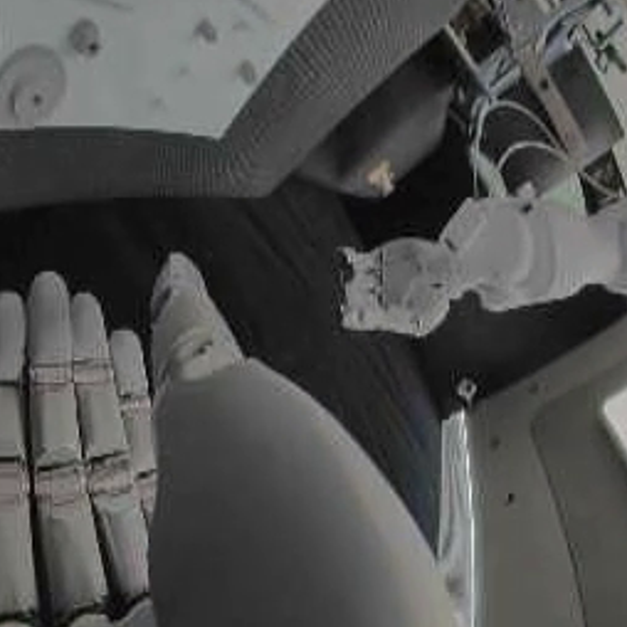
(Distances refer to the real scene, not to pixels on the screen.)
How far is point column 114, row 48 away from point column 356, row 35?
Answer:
~40.1 centimeters.
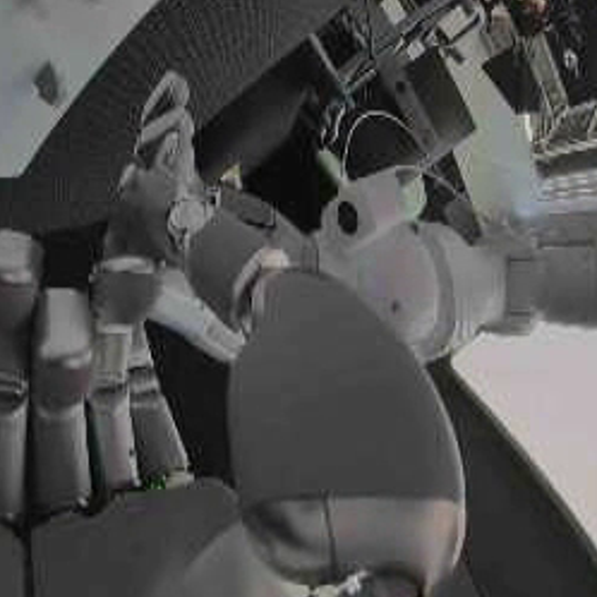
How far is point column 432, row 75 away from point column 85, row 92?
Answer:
~121.7 centimeters.
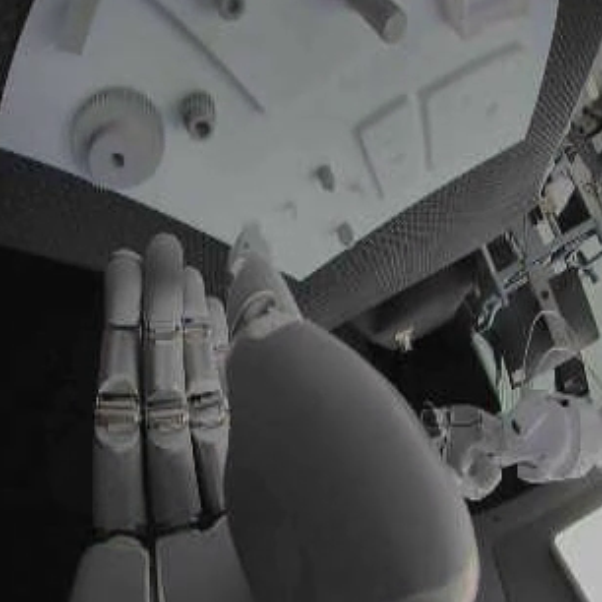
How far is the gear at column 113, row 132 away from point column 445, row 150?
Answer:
~31.5 centimeters.
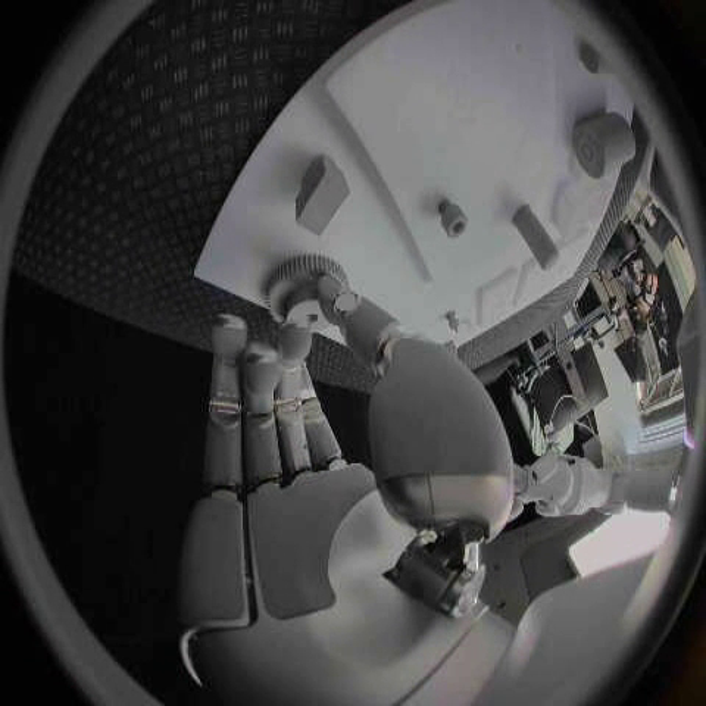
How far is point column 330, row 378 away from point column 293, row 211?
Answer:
~25.1 centimeters.
